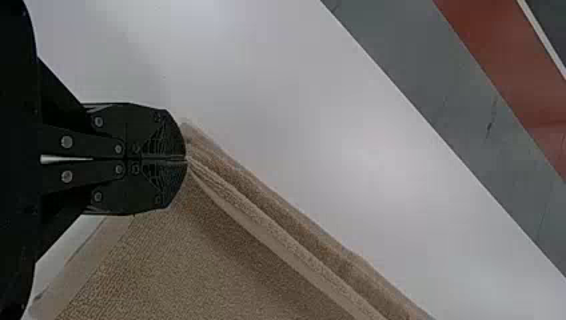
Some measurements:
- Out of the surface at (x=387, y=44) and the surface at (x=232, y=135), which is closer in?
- the surface at (x=232, y=135)
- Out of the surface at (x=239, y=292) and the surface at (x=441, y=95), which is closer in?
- the surface at (x=239, y=292)
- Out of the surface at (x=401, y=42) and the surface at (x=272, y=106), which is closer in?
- the surface at (x=272, y=106)
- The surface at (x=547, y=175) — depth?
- 2.13 metres
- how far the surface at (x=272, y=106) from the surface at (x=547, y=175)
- 2.72 metres
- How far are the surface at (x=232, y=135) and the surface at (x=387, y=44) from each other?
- 1.51 metres
